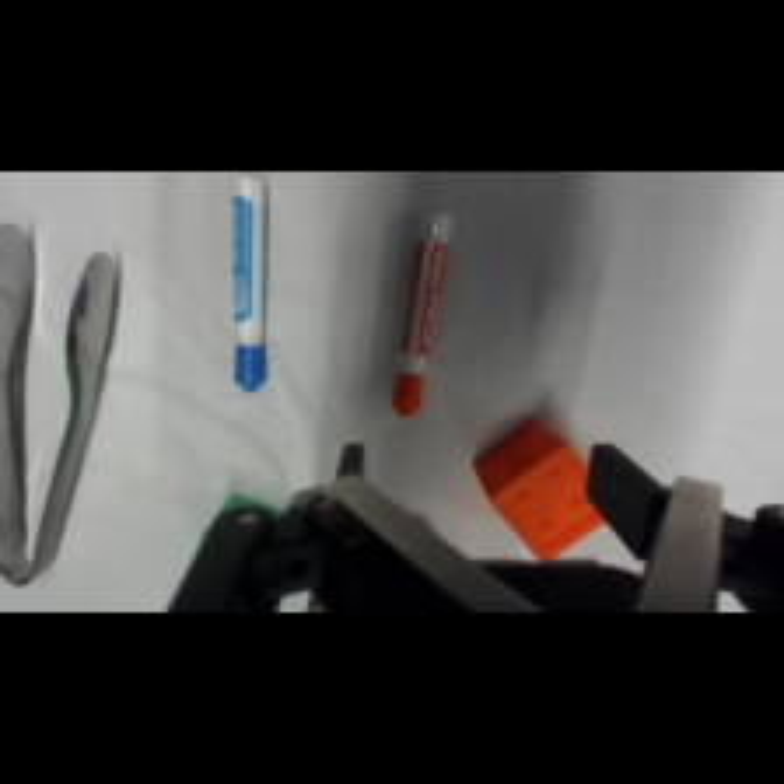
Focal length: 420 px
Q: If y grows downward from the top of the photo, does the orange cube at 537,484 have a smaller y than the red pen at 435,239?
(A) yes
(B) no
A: B
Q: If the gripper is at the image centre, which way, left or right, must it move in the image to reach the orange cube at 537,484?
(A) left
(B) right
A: B
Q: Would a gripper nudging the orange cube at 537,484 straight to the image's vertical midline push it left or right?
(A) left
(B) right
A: A
